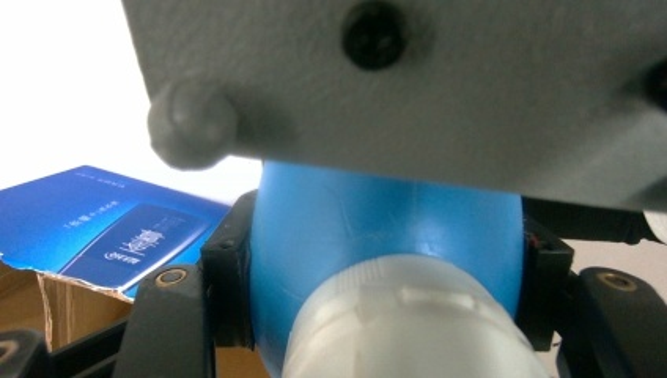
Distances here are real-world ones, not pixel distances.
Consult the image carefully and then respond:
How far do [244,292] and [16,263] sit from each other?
20.8 centimetres

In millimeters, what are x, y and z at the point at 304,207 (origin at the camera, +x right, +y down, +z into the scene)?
(-6, 4, 70)

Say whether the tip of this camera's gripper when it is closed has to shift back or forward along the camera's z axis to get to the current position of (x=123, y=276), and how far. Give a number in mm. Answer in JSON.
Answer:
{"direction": "forward", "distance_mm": 102}

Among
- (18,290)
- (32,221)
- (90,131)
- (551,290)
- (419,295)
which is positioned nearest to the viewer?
(419,295)

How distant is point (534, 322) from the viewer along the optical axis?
77 mm

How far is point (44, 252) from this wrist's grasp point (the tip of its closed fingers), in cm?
21.9

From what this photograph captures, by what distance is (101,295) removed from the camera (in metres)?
0.265

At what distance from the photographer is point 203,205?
1.106 feet

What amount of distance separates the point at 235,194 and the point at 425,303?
32.1cm

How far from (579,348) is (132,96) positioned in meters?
0.372

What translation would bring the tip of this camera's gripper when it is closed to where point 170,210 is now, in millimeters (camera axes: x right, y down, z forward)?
(-158, 11, 196)

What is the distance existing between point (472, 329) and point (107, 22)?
378mm

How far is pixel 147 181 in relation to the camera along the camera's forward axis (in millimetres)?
349

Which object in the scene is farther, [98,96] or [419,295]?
[98,96]

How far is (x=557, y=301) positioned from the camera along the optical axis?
0.247ft

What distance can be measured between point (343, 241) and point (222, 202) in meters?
0.311

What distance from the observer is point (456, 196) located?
69 millimetres

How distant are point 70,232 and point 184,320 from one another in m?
0.242

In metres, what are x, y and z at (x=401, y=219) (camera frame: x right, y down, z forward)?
(0.013, 0.006, 0.067)

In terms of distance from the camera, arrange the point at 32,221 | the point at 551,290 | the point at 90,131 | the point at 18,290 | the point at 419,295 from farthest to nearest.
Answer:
the point at 90,131 > the point at 18,290 > the point at 32,221 > the point at 551,290 > the point at 419,295

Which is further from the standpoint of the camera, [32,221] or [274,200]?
[32,221]

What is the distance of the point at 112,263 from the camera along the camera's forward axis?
223 millimetres

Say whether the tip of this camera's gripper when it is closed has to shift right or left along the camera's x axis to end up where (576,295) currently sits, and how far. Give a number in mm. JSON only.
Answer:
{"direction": "right", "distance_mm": 39}

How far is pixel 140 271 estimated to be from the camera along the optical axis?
22.4 centimetres

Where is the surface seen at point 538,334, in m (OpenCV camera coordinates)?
(0.047, 0.033, 0.077)

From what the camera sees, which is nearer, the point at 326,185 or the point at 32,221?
the point at 326,185

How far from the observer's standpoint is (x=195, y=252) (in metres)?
0.263
